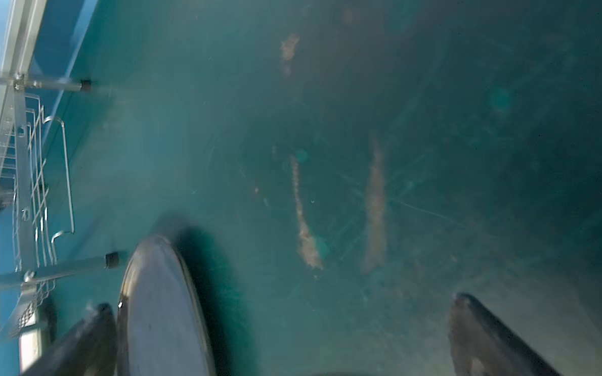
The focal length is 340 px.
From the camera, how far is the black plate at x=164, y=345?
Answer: 11.4 in
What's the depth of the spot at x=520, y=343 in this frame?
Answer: 3.3 in
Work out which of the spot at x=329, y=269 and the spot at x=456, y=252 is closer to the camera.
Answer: the spot at x=456, y=252
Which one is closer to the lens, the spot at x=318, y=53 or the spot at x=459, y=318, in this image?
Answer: the spot at x=459, y=318
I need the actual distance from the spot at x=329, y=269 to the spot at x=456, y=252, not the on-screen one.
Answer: 2.5 in
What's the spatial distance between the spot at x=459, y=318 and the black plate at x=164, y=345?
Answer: 10.1 in
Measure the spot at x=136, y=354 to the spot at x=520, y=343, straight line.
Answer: 13.1 in
